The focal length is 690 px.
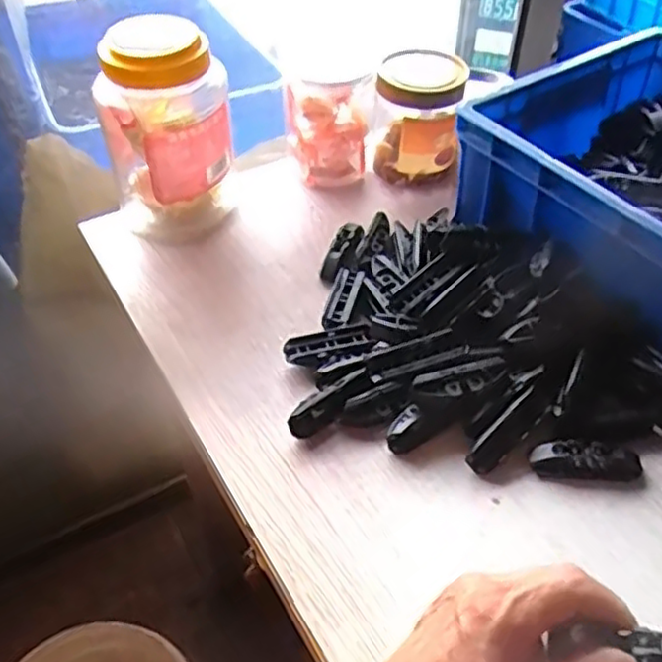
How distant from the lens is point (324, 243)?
63.3 centimetres

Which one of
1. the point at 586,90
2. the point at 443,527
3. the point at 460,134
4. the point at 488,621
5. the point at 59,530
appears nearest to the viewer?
the point at 488,621

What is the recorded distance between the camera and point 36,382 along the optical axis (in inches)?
45.09

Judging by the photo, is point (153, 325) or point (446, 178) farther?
point (446, 178)

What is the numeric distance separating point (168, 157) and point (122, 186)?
10.0cm

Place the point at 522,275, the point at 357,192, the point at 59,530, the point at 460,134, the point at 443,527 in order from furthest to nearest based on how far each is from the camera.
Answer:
the point at 59,530
the point at 357,192
the point at 460,134
the point at 522,275
the point at 443,527

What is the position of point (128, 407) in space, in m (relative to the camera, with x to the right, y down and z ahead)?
(-0.348, 0.132, 1.187)

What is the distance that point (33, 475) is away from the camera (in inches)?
47.87

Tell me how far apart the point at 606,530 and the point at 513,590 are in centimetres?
14.8

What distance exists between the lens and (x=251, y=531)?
434mm

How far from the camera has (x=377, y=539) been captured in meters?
0.430

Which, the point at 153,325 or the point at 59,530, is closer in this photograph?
the point at 153,325

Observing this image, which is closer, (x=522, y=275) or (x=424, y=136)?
(x=522, y=275)

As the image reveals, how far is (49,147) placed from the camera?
886 millimetres

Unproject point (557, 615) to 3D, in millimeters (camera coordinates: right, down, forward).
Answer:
(106, 133, 323)

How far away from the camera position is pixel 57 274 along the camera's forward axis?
1.005 m

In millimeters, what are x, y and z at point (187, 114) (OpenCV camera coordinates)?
(-121, -183, 580)

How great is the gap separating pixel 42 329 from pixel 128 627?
47.2cm

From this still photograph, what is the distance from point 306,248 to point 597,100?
30.7 cm

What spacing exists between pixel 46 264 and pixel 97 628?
0.502 m

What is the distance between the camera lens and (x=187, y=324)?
56.3 centimetres

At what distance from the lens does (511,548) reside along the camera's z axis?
1.388 ft

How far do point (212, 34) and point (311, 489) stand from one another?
572 mm
